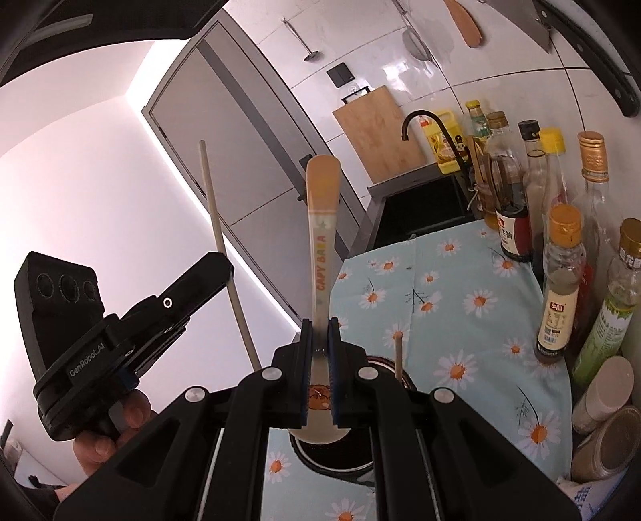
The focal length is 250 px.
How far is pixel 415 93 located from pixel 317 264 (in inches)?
38.98

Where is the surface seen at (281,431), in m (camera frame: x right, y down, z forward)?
(-0.061, 0.281, 0.346)

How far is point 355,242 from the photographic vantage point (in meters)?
0.793

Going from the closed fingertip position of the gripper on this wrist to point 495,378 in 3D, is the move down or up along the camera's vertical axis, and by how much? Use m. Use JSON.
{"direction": "down", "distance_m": 0.108}

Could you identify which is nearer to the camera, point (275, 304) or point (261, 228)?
point (261, 228)

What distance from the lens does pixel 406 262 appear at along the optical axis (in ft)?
1.800

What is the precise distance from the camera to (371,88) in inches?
30.34

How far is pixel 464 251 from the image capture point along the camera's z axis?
1.489 feet

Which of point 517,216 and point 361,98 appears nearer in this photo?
point 517,216

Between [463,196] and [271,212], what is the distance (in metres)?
1.009

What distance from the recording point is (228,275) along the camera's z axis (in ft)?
0.418

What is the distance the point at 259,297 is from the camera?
5.786ft

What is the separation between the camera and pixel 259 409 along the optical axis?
62 mm

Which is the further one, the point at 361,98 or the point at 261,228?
the point at 261,228

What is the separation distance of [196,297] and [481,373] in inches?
13.18

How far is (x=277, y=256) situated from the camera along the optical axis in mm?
1568

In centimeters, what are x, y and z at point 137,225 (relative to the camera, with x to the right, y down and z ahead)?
(-104.0, -23.2, 112.6)

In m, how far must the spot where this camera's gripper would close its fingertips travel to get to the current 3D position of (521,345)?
0.305

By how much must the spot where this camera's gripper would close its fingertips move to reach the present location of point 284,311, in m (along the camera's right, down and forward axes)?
(-0.262, 0.323, 1.768)

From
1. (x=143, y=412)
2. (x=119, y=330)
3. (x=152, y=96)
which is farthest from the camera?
(x=152, y=96)

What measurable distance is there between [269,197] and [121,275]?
0.941 metres

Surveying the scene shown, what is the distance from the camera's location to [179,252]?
4.374 feet

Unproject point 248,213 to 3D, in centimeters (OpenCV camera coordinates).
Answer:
(-41.3, -31.7, 142.1)

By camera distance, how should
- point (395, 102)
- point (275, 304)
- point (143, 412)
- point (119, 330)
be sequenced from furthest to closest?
point (275, 304) → point (395, 102) → point (143, 412) → point (119, 330)

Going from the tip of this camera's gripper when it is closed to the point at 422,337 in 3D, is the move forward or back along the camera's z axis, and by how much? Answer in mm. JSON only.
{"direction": "forward", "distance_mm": 231}

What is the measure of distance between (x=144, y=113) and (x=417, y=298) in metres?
1.852

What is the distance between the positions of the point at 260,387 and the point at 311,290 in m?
1.591
